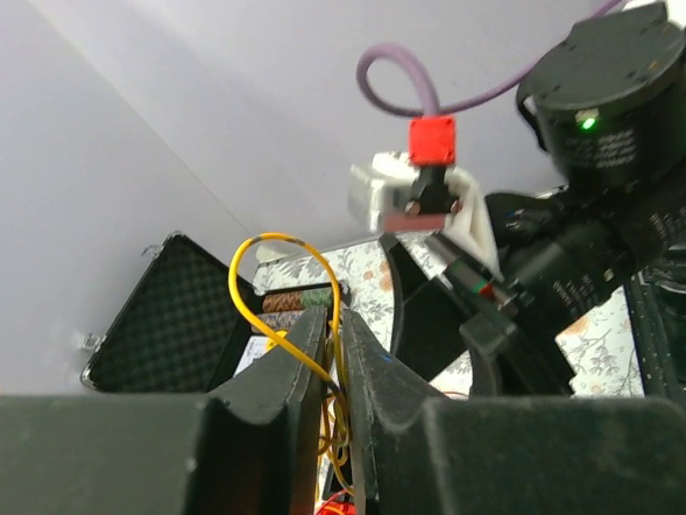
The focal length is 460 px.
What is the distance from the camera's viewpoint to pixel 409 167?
18.9 cm

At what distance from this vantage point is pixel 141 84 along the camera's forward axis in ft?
2.637

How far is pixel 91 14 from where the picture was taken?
0.717 meters

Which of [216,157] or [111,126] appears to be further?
[216,157]

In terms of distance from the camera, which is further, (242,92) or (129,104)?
(129,104)

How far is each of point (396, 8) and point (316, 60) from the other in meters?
0.143

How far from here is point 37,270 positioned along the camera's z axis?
663mm

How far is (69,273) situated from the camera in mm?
700

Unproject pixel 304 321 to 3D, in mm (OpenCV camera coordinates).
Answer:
(-11, 18, 128)

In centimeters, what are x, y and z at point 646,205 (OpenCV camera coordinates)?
(14.4, -2.5, 21.6)

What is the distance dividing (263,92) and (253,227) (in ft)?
1.192

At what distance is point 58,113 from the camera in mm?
733

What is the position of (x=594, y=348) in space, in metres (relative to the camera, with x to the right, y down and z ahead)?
(0.301, 0.109, 0.543)

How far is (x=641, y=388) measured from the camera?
49.1cm

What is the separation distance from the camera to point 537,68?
204 millimetres

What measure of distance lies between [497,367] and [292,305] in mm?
672

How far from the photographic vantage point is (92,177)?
76.2 centimetres

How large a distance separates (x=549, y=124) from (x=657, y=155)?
0.149ft

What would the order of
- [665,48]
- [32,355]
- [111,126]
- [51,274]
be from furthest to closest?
1. [111,126]
2. [51,274]
3. [32,355]
4. [665,48]

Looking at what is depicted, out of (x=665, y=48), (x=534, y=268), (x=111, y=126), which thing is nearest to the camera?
(x=665, y=48)

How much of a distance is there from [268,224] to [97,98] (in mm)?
405

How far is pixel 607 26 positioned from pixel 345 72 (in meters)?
0.543
